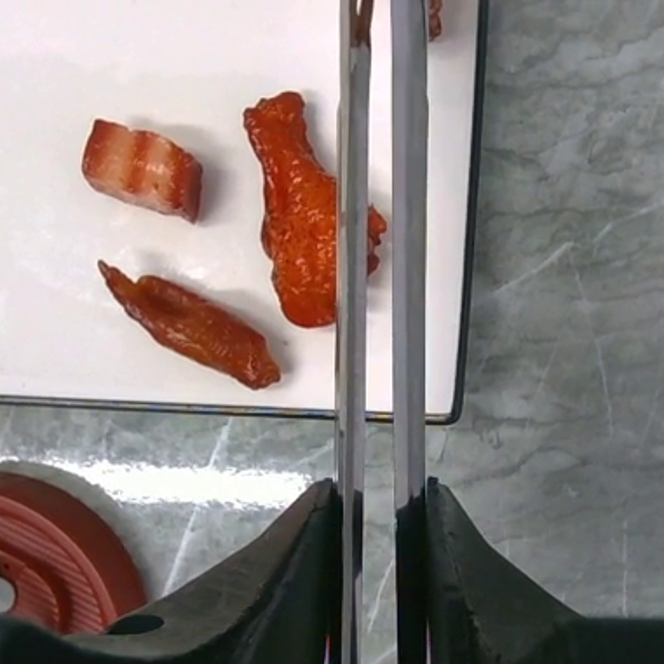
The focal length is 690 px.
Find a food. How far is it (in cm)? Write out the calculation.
Position in the image: (298, 190)
Endpoints: (281, 93), (316, 325)
Span in the image = sqrt((316 - 281)**2 + (325 - 93)**2) = 235 px
Real span ~ 7.3 cm
Depth = focal length * real span / span in the image = 690 * 7.3 / 235 = 21.4 cm
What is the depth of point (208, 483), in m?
0.25
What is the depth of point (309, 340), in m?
0.23
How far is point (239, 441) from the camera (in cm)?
25.1
